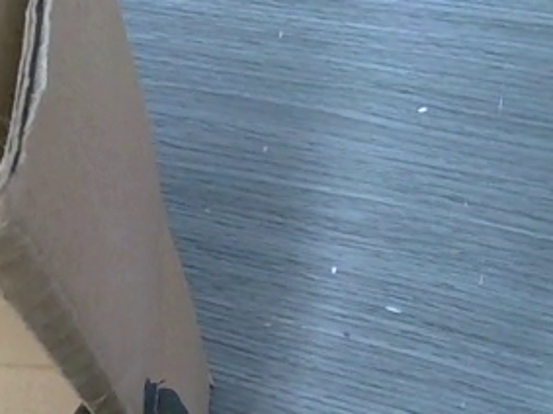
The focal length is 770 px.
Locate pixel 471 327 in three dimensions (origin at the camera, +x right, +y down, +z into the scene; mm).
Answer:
(57, 36, 235)

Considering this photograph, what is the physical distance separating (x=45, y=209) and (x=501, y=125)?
0.659 ft

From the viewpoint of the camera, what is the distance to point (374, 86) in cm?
26.1

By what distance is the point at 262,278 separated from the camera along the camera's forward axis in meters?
0.245

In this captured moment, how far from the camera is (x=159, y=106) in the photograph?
10.47 inches

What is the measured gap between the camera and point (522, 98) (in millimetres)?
255

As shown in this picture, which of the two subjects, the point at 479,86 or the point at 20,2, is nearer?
the point at 20,2

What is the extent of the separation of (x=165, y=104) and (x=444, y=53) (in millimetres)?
91

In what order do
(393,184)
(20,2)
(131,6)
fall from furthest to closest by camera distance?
1. (131,6)
2. (393,184)
3. (20,2)

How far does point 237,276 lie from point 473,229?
0.237ft

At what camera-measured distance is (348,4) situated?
27.0 centimetres

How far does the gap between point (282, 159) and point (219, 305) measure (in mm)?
52

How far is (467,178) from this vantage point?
0.249 meters

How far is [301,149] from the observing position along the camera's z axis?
0.257 m

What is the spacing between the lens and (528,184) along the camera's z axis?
0.810ft

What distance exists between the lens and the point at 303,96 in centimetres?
26.2

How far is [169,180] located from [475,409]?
0.118 meters

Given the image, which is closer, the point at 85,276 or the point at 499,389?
the point at 85,276

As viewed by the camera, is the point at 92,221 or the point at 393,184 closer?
the point at 92,221

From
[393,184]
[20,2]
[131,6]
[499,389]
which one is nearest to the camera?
[20,2]

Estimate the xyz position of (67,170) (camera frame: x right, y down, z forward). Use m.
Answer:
(-0.023, -0.004, 0.084)

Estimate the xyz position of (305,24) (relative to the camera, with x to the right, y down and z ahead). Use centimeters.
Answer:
(0.9, -6.0, 27.0)

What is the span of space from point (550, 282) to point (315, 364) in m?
0.071
